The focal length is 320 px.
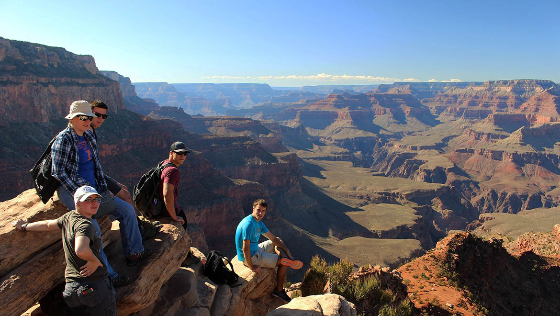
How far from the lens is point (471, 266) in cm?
2084

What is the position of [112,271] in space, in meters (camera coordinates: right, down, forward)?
(-3.46, 2.34, 6.62)

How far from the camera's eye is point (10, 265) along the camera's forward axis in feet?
20.1

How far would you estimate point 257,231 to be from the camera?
9.50 metres

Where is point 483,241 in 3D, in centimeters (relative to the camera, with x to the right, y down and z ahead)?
(1430, 586, 2253)

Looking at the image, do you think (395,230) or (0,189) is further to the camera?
(395,230)

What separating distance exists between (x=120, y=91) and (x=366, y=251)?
2213 inches

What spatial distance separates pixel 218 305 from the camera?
8.65 meters

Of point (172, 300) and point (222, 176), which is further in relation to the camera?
point (222, 176)

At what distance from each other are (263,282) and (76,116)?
690cm

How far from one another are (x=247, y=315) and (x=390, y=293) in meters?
6.71

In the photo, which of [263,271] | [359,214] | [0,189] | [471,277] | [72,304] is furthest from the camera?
[359,214]

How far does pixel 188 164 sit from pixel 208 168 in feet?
13.9

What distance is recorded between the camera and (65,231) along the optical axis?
5785mm

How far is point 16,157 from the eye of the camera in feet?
121

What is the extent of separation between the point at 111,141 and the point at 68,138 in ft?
148

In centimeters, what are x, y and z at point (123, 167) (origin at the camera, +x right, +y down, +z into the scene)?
(-2205, 138, 4528)

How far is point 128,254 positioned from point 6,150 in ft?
135

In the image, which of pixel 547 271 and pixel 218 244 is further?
pixel 218 244

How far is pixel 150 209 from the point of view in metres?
8.86

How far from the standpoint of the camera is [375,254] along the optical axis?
47.9 meters

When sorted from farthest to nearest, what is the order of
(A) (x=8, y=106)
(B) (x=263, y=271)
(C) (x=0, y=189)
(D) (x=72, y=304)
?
(A) (x=8, y=106)
(C) (x=0, y=189)
(B) (x=263, y=271)
(D) (x=72, y=304)

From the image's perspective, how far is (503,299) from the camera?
761 inches
